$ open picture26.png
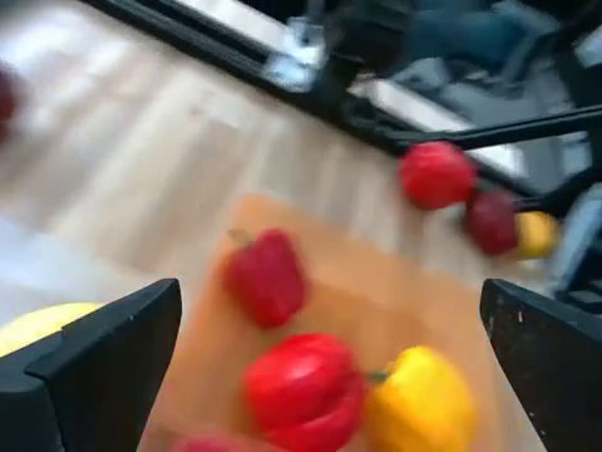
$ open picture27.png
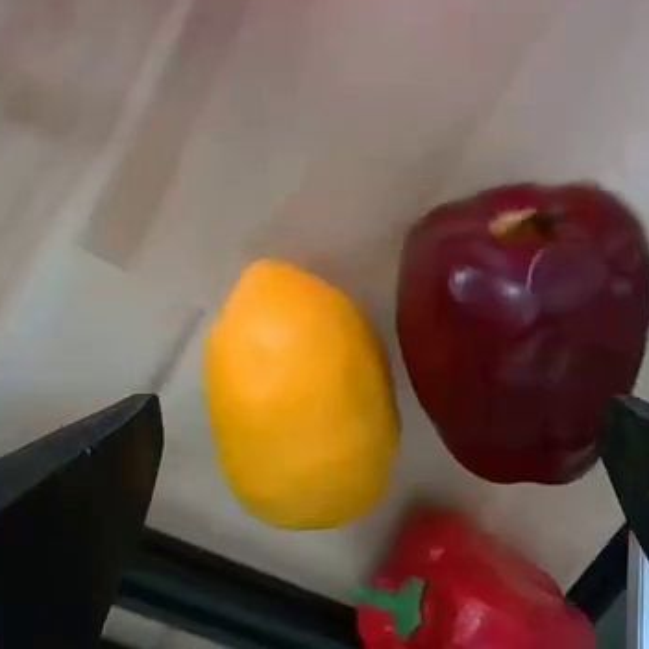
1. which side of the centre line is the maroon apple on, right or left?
right
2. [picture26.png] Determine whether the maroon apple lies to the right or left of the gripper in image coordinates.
right
